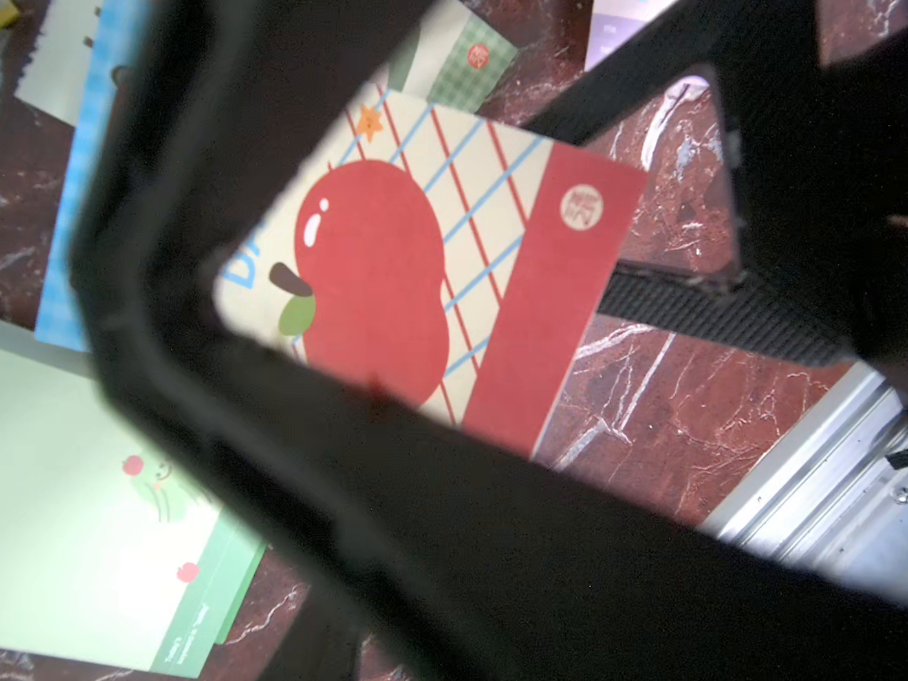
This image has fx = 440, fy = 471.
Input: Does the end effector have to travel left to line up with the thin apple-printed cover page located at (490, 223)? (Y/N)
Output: N.
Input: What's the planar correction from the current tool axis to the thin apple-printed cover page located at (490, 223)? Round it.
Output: Right: 1 centimetre, up: 6 centimetres.
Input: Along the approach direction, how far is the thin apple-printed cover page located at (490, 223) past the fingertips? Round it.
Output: About 2 centimetres.
